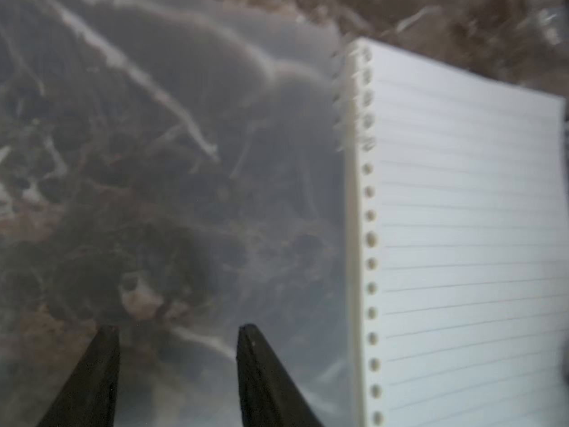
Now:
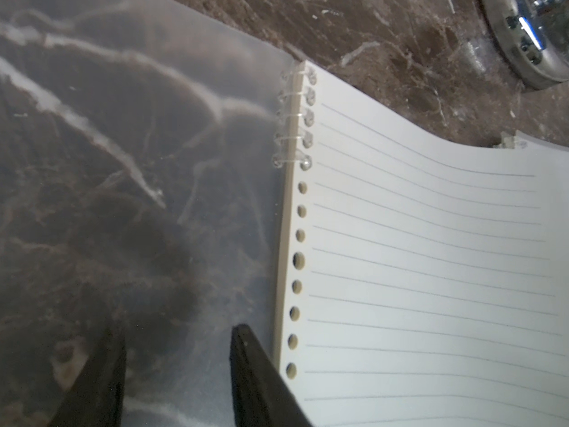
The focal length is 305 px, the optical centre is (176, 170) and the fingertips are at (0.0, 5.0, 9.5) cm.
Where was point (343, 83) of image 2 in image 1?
[400, 52]
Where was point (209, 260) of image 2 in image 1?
[258, 214]
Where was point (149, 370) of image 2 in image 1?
[202, 305]
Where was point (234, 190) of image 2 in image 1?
[284, 150]
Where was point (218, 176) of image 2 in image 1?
[269, 136]
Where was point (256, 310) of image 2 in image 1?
[301, 264]
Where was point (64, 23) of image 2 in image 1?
out of view
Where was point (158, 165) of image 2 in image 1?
[214, 122]
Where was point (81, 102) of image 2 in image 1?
[144, 59]
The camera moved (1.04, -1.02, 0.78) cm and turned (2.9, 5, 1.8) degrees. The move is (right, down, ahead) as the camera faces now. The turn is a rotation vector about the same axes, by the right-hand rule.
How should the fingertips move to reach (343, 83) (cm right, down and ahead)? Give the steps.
Same point in image 1: (400, 52)
Lens distortion: small
Corrected for the turn = (400, 52) rotated by (-2.9, -5, -1.8) degrees = (355, 69)
Parallax in y = 69 - 83 = -14 px
Pixels from centre = 69 - 170 = -101 px
Depth = (focal length * move down - pixels from centre * move ahead) / parallax = (305 * (-1.02) - (-101) * 0.78) / (-14) = (-311.1 - (-78.78)) / (-14) = -232.32 / (-14) = 16.6 cm
Right of the camera ~ 9.2 cm
Down from the camera ~ -4.4 cm
Offset = (right, down, depth) - fingertips = (9.2, -4.4, 16.6) - (0.0, 5.0, 9.5) = (9.2, -9.4, 7.1) cm
Between the fingers? no
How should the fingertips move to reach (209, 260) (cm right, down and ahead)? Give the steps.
Same point in image 1: (258, 214)
Lens distortion: small
Corrected for the turn = (258, 214) rotated by (-2.9, -5, -1.8) degrees = (232, 227)
Parallax in y = 227 - 260 = -33 px
Pixels from centre = 227 - 170 = 57 px
Depth = (focal length * move down - pixels from centre * move ahead) / parallax = (305 * (-1.02) - 57 * 0.78) / (-33) = (-311.1 - 44.46) / (-33) = -355.56 / (-33) = 10.8 cm
Right of the camera ~ 1.2 cm
Down from the camera ~ 3.0 cm
Offset = (right, down, depth) - fingertips = (1.2, 3.0, 10.8) - (0.0, 5.0, 9.5) = (1.2, -2.0, 1.3) cm
Between the fingers? no
